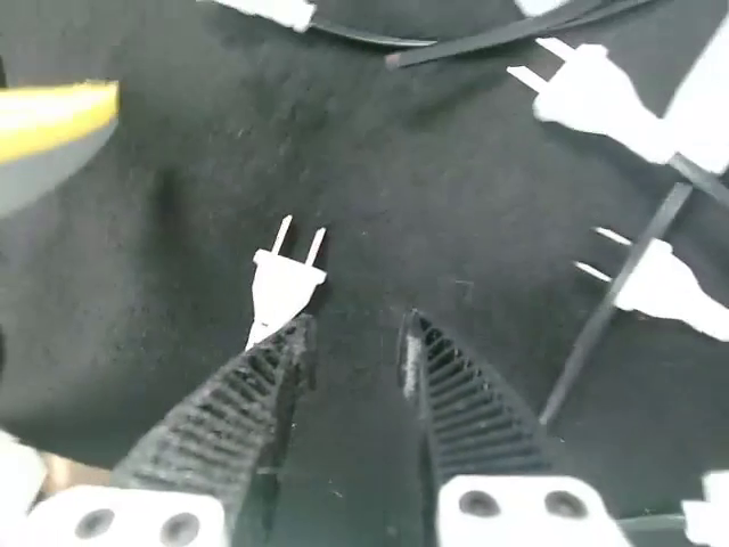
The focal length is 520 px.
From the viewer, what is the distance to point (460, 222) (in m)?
0.178

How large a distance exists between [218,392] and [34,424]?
15.5 cm

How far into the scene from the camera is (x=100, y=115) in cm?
15.3

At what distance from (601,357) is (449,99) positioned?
10.0 centimetres

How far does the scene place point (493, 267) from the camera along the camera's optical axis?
0.577ft

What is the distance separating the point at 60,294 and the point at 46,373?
1.28 inches

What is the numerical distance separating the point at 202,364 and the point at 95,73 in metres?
0.119

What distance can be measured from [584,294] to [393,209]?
7.0 cm

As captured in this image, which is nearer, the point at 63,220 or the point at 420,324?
the point at 420,324

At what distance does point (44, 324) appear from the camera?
8.17 inches

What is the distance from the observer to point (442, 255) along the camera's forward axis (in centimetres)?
17.9

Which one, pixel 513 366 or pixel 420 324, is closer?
pixel 420 324

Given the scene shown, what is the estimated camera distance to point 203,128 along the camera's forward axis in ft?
0.635

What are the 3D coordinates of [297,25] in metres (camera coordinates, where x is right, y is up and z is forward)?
(-0.021, 0.084, 0.181)

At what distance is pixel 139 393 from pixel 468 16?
0.183 meters

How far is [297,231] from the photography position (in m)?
0.188

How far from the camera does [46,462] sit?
21.0 centimetres

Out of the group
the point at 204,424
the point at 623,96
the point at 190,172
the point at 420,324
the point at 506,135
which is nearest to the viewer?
the point at 204,424

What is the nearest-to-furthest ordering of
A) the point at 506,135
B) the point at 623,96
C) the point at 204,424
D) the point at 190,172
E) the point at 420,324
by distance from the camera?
the point at 204,424 < the point at 420,324 < the point at 623,96 < the point at 506,135 < the point at 190,172

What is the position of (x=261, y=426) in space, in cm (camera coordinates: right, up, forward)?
(-1.8, -2.9, 9.4)

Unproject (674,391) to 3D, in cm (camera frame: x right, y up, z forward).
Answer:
(10.2, -4.0, 16.8)

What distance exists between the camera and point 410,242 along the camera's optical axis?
0.181m
